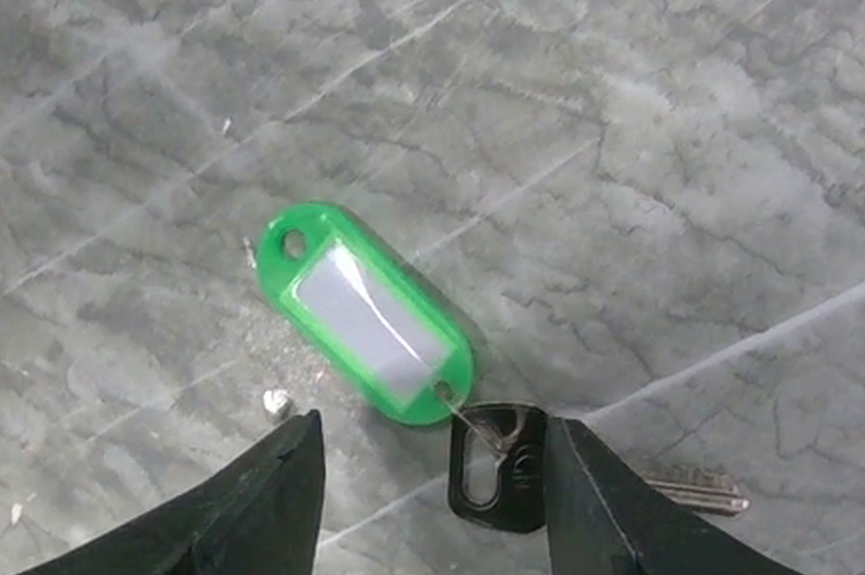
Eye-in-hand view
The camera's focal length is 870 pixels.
distance left right from fingers to the key seen at column 498, row 464, in cm? A rough figure will do. Write numbers in words.
Answer:
one centimetre right
